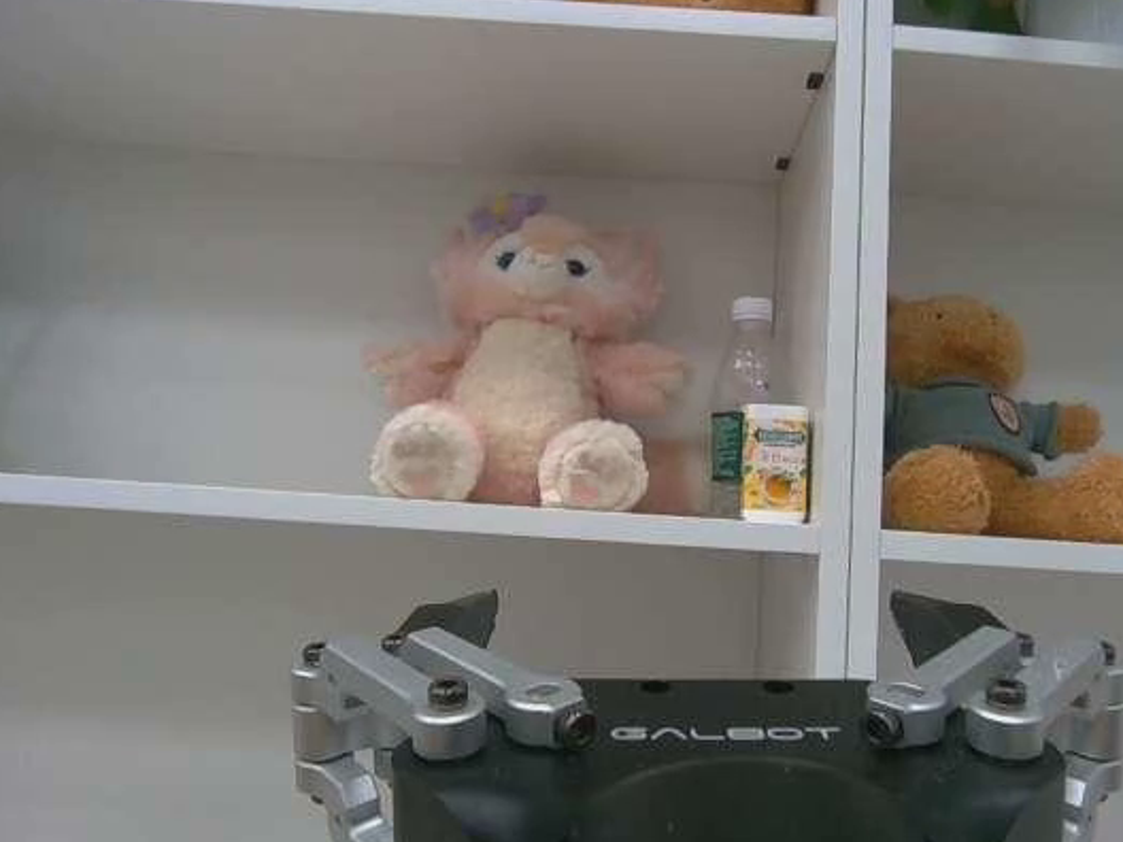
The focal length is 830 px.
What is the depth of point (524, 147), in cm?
74.3
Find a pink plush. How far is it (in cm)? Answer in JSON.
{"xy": [507, 400], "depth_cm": 61.5}
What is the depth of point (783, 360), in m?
0.683
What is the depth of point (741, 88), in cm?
63.1
